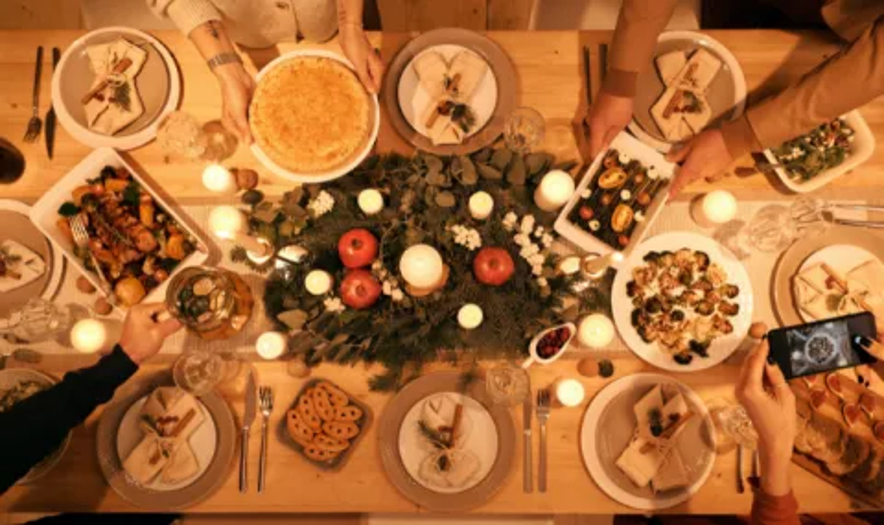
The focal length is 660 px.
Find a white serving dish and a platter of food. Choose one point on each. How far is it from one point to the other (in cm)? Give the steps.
White serving dish: at (78, 179), depth ≈ 122.7 cm
Platter of food: at (118, 227), depth ≈ 121.2 cm
Difference in the image plane ≈ 12.2 cm
Depth difference = 122.7 − 121.2 = 1.5 cm
Total distance = √(difference in the image plane² + depth difference²) = √(12.2² + 1.5²) = 12.3 cm
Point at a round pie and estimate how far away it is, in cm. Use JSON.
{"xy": [310, 115], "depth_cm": 122.5}
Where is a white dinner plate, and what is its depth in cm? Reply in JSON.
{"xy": [715, 256], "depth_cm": 125.9}
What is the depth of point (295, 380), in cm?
123.4
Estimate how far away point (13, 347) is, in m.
1.236
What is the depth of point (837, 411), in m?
1.210
